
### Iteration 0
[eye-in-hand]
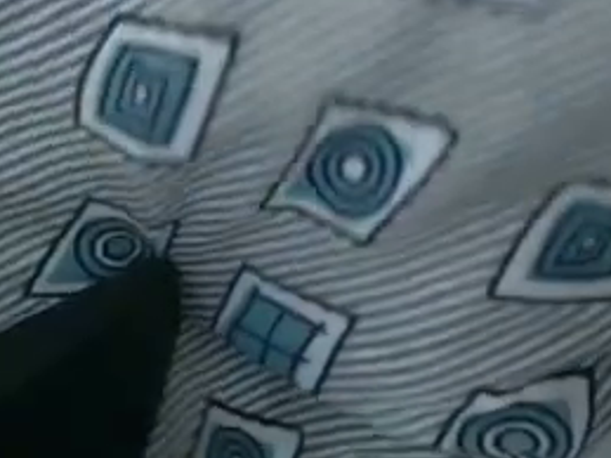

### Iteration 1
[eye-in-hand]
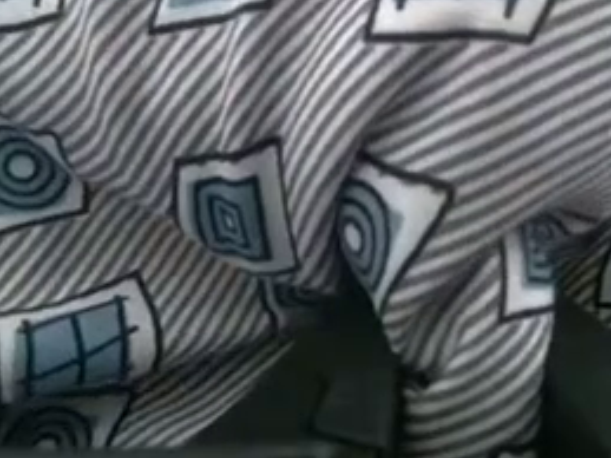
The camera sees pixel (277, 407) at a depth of 6.7 centimetres.
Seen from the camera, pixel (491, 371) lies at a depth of 7.8 centimetres.
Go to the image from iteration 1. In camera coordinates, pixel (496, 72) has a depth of 8.1 centimetres.
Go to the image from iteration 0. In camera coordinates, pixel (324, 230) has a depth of 10.5 centimetres.
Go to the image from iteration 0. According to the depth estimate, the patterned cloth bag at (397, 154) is 9.8 centimetres from the camera.
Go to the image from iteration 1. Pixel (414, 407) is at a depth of 7.9 centimetres.
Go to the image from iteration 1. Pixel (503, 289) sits 8.0 centimetres from the camera.
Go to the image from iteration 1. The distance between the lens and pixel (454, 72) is 8.2 centimetres.
